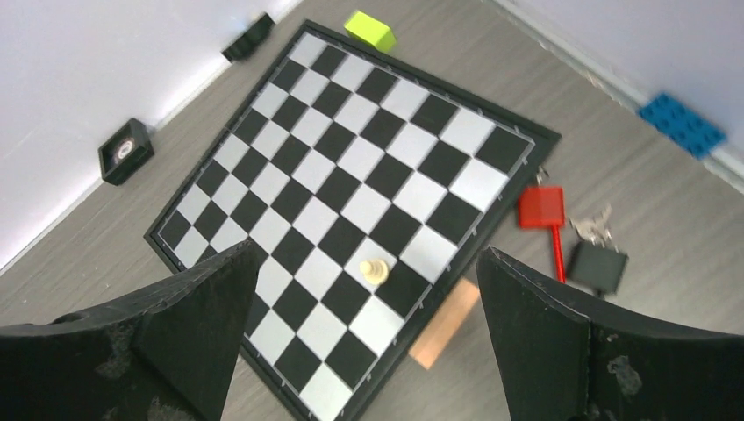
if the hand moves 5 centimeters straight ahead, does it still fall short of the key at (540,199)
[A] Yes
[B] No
A
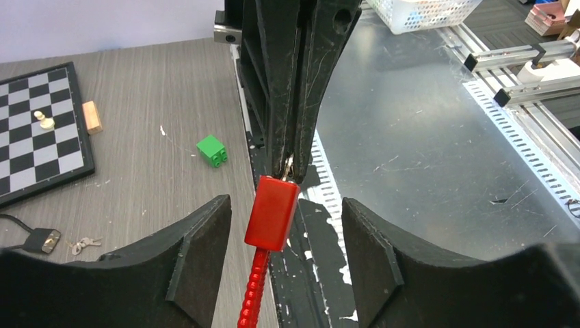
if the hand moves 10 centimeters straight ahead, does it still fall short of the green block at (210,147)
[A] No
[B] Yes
B
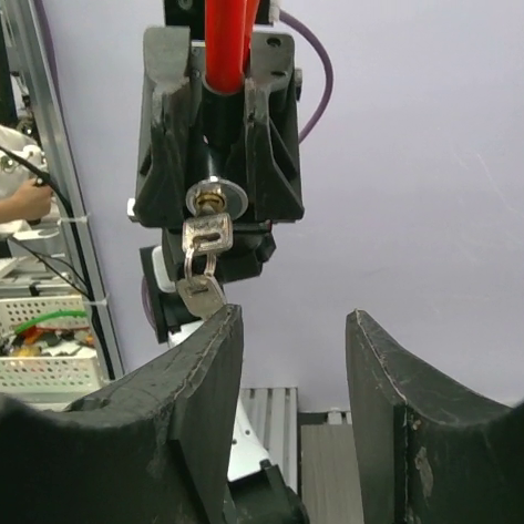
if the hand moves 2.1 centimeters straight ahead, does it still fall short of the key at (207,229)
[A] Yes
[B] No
A
